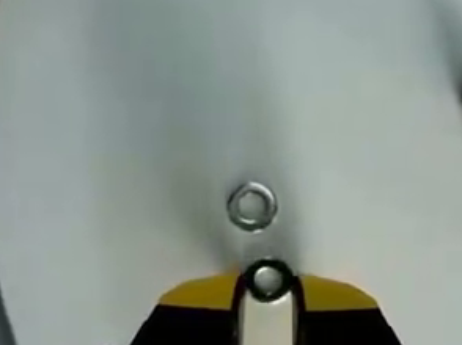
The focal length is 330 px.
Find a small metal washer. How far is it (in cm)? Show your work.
Pixel: (261, 220)
Opposite edges: (230, 196), (274, 217)
Apparent span = √((274 − 230)² + (217 − 196)²) = 49 px
Real span ≈ 1.9 cm
Depth = focal length × real span ÷ apparent span = 330 × 1.9 ÷ 49 = 12.8 cm
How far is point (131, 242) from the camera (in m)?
0.125
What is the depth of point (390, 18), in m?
0.150
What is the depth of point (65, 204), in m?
0.129
